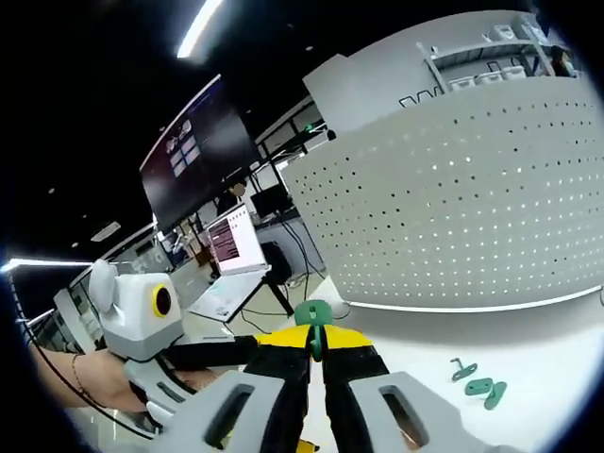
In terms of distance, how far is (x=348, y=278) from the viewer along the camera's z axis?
45.2 cm

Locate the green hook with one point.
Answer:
(311, 321)

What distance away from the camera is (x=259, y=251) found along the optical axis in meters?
0.663

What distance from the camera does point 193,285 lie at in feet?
11.439

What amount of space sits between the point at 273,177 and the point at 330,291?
448.5 cm

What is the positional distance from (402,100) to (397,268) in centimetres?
257.0

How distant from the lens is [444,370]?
0.210m

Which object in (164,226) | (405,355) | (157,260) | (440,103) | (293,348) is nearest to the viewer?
(293,348)

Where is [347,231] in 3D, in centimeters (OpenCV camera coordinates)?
(6.5, 0.0, 38.3)

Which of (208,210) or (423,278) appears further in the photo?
(208,210)

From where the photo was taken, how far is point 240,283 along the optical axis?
0.672 m

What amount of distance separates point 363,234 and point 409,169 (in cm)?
15.1

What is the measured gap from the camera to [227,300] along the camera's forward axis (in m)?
0.588

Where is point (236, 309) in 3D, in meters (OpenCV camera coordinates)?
(-0.225, 0.224, 0.517)

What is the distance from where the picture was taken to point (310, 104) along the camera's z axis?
3301 millimetres

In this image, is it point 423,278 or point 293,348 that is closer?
point 293,348

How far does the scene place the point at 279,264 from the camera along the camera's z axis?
268.3 cm

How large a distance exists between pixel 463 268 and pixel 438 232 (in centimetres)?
8.3
